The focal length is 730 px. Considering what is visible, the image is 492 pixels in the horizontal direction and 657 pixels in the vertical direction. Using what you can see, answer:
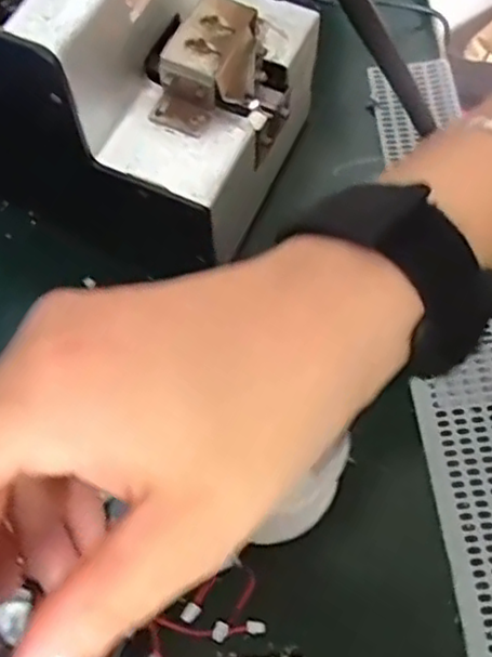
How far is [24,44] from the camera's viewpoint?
0.242 meters

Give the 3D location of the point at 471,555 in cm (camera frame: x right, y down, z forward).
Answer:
(9.4, 9.3, 31.4)

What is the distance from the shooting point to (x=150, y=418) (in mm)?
148

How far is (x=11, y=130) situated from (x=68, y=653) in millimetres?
227

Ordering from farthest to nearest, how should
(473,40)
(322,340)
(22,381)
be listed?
(473,40) > (322,340) > (22,381)

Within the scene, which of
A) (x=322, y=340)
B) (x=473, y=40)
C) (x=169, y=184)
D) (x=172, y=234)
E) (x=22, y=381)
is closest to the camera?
(x=22, y=381)

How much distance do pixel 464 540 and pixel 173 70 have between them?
0.232m

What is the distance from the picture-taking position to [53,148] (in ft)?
1.005

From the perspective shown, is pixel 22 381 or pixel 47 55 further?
pixel 47 55

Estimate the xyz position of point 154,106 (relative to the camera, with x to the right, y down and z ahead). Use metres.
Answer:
(-0.041, -0.098, 0.311)

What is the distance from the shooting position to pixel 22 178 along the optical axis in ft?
1.149

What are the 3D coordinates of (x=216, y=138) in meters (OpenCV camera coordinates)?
(-0.013, -0.082, 0.305)

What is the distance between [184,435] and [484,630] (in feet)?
0.688

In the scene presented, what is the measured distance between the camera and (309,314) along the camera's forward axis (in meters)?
0.169

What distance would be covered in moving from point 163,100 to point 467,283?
0.179 m

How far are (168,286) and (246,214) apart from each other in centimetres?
17.9

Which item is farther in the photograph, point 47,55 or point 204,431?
point 47,55

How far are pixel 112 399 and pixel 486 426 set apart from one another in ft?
0.764

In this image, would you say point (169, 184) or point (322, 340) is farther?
point (169, 184)

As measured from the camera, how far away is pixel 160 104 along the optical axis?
311 mm

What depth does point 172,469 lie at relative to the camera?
15.4 cm

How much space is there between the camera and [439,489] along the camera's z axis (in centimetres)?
32.6

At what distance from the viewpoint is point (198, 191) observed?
0.295 metres
